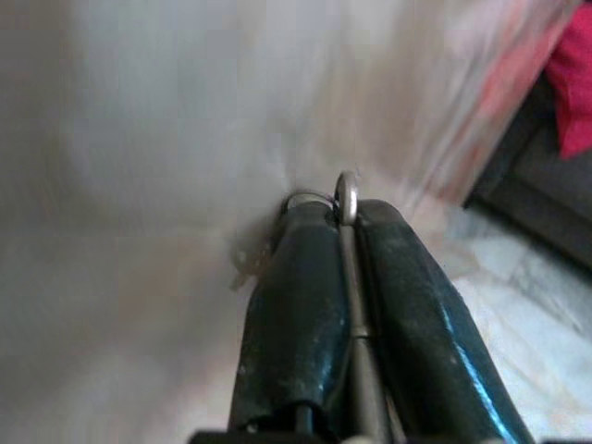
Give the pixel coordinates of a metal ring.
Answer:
(348, 195)

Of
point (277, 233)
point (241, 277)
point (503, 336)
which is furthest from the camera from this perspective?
point (503, 336)

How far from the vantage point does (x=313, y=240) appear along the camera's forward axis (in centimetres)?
6.6

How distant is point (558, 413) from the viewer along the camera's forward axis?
33.71 inches

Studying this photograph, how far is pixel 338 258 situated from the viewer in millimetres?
65

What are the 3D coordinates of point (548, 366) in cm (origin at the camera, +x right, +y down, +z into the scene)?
(62.0, 37.5, 92.9)

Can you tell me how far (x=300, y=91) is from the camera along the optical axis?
0.089m

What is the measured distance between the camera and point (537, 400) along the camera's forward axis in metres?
0.868

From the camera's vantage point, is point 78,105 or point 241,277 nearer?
point 78,105

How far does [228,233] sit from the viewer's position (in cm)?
8.5

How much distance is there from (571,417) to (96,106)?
1.135 m

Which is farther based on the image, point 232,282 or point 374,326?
point 232,282

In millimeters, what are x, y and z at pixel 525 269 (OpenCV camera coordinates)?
(704, 168, 1156)

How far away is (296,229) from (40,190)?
4.1 cm

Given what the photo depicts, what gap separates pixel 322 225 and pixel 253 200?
2.2cm

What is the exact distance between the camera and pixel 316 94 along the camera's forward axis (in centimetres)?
9.4

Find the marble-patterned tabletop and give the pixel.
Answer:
(166, 140)

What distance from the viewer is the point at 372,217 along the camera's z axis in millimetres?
76
